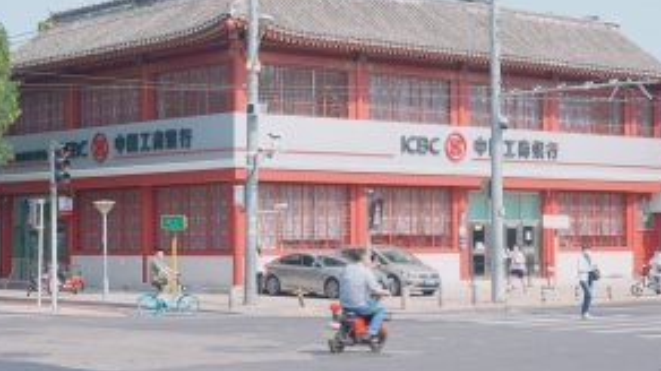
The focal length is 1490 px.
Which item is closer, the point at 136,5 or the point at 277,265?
the point at 277,265

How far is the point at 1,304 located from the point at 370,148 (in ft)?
42.6

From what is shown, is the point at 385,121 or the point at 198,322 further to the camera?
the point at 385,121

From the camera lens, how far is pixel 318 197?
155ft

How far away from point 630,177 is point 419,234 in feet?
34.5

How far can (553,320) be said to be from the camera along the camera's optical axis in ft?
108

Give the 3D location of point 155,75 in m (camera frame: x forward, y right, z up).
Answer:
(48.33, -5.71, 3.57)

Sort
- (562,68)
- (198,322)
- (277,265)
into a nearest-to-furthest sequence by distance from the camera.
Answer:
(198,322), (277,265), (562,68)

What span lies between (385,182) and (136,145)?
8.15m

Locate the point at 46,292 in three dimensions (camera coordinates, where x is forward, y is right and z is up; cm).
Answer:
(4636, -890, -337)

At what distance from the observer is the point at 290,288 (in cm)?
4372

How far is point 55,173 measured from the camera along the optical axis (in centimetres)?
3849

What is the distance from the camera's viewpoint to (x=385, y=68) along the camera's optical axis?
48.6m

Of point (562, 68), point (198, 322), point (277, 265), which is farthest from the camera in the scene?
point (562, 68)

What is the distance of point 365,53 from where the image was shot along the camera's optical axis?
47255 mm

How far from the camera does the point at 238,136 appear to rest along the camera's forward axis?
44.4 m

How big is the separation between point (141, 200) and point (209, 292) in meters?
4.61

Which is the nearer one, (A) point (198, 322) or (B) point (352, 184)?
(A) point (198, 322)

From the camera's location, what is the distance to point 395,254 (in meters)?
44.8

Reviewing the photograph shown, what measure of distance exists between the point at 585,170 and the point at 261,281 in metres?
15.2

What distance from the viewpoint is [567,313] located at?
1442 inches

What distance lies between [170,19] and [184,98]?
120 inches

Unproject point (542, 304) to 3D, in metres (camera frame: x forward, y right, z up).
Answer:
(41.43, 5.87, -3.30)
